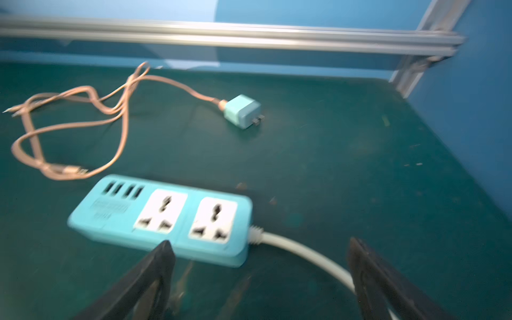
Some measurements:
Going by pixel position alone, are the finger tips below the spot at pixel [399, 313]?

No.

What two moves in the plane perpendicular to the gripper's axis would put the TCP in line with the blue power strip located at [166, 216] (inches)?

The gripper should go 3.3 inches to the left and 1.4 inches down.

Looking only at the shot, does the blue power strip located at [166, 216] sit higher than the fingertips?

Yes.

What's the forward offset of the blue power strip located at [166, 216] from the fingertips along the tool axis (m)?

Still 0.058 metres.

